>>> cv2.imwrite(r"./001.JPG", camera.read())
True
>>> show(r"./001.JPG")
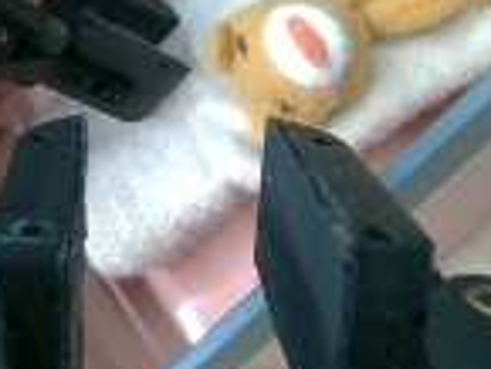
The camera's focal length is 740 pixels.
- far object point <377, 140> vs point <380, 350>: Point <377, 140>.
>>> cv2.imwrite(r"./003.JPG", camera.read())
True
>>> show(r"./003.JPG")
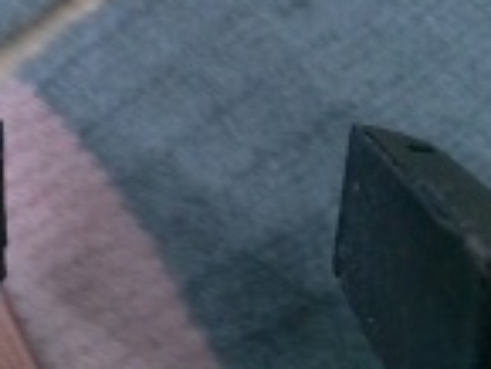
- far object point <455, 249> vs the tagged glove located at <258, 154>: The tagged glove located at <258, 154>.
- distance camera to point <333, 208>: 12.7 cm.
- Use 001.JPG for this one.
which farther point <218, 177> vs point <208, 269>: Point <208, 269>.
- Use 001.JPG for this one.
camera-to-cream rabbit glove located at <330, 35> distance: 20.0 cm.
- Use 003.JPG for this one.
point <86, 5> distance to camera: 13.6 cm.
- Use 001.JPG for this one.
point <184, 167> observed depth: 22.0 cm.
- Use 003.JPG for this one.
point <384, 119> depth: 13.1 cm.
